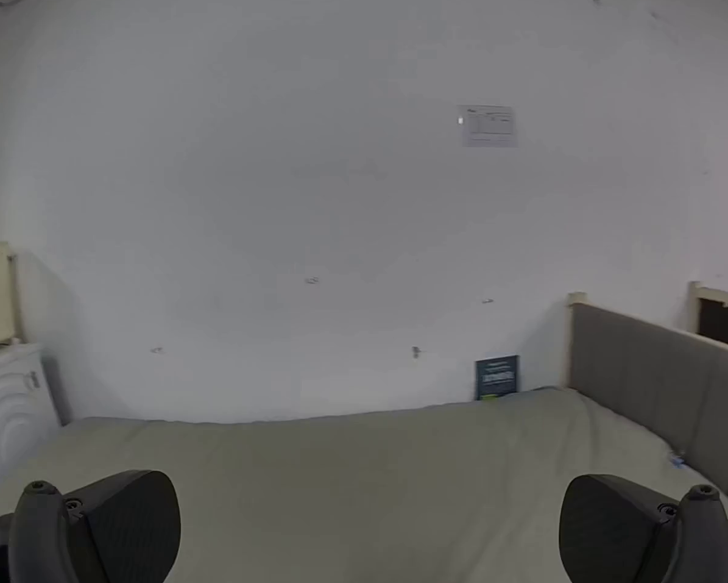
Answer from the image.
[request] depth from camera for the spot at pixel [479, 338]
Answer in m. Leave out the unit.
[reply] 1.206
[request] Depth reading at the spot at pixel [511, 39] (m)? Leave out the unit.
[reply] 1.072
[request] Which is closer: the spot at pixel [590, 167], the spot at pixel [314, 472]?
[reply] spot at pixel [314, 472]
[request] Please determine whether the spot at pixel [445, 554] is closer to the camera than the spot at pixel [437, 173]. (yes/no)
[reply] Yes
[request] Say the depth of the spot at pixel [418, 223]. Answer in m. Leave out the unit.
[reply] 1.157
